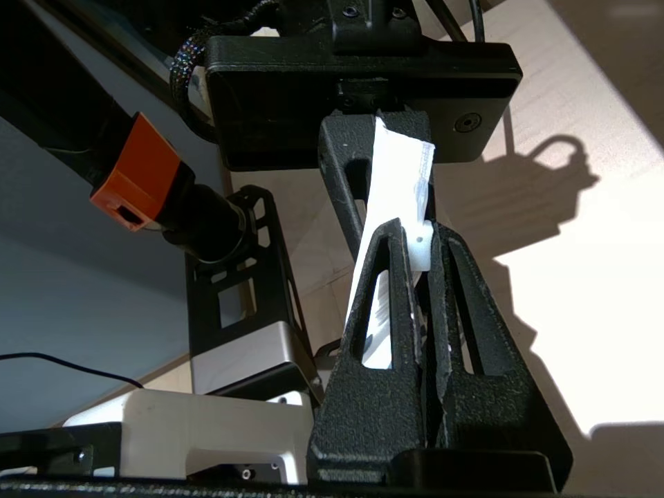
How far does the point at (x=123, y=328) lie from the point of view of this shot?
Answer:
about 1.352 m
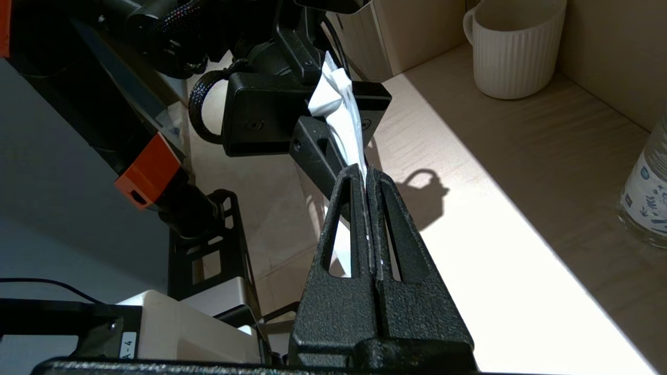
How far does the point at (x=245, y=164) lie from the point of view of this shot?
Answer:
about 1.927 m
